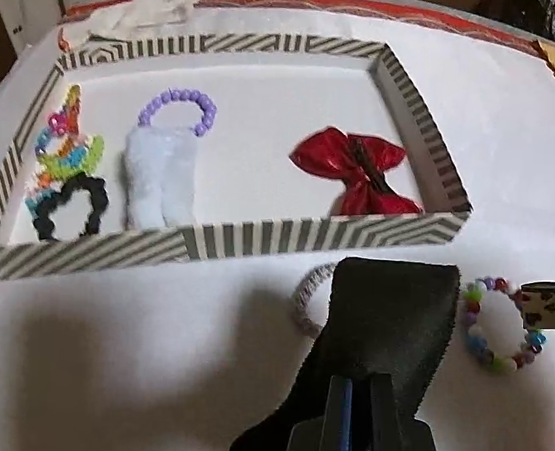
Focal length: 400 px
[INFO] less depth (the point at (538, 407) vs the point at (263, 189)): The point at (538, 407)
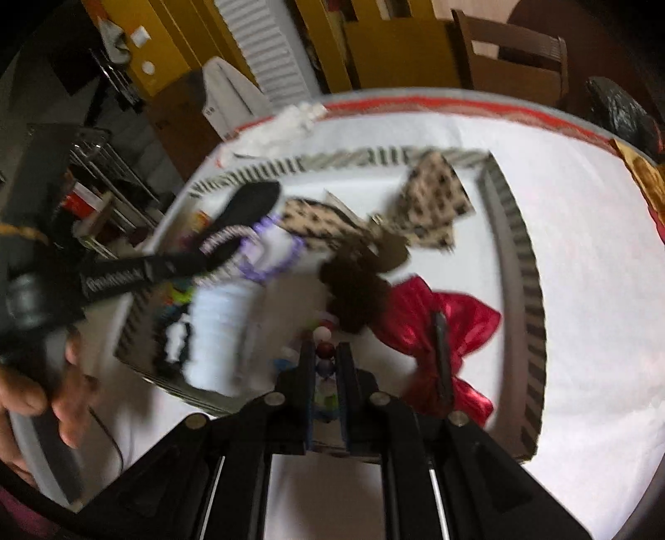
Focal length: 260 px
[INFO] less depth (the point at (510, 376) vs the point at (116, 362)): The point at (510, 376)
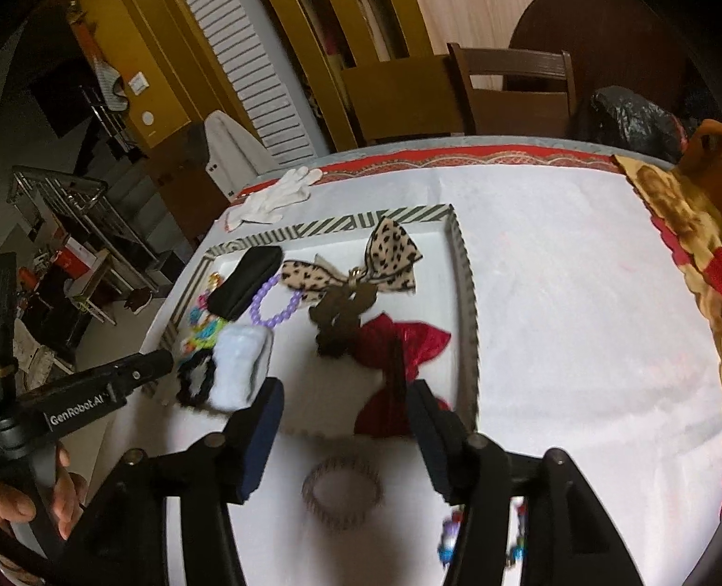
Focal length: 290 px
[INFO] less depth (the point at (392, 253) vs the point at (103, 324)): The point at (392, 253)
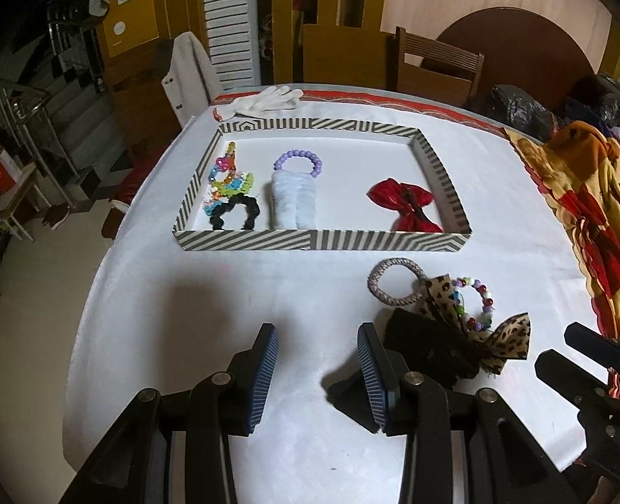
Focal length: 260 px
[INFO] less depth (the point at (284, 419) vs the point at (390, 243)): The point at (284, 419)
